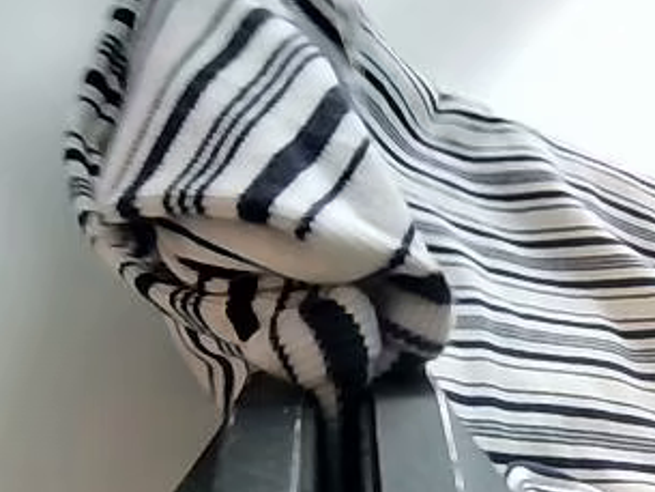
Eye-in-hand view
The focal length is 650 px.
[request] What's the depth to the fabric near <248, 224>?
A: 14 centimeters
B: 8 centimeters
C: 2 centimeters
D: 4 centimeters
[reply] B
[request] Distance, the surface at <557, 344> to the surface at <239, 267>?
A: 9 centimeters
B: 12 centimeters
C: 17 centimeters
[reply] C
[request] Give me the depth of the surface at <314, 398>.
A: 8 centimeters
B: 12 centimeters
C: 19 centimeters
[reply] A
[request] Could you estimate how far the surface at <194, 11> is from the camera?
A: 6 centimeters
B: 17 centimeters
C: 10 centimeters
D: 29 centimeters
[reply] C
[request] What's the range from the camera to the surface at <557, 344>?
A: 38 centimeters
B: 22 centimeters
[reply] B
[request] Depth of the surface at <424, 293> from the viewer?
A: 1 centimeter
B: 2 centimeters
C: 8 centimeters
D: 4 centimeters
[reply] C
